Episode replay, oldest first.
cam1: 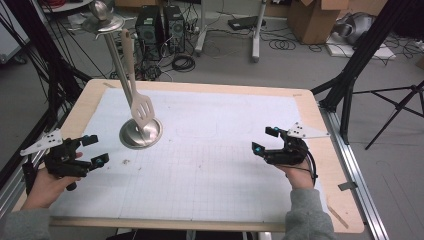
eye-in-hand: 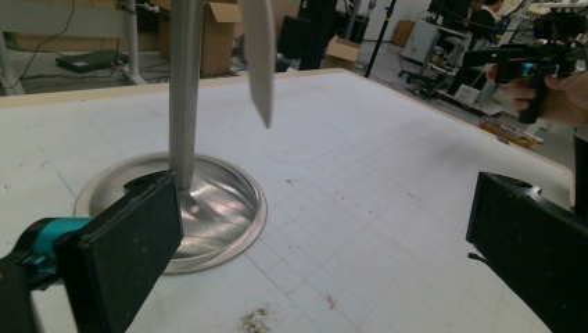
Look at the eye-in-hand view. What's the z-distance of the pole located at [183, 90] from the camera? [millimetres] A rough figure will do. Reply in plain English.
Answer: Maybe 200 mm.
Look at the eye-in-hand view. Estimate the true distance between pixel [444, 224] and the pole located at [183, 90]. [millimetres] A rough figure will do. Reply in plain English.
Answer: I get 287 mm.
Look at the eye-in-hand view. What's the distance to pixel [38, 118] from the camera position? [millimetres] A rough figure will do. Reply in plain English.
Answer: It's 310 mm away.
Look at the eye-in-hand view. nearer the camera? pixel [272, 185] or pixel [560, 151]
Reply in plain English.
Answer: Pixel [272, 185], by the look of it.
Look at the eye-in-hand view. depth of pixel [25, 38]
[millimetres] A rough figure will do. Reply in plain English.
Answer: Looks like 1631 mm.
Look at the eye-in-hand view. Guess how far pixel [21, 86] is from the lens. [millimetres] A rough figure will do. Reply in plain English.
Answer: I'd say 1441 mm.
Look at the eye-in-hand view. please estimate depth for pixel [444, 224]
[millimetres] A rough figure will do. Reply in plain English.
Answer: About 320 mm.
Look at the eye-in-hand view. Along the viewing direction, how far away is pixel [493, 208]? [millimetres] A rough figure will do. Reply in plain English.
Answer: Approximately 71 mm.
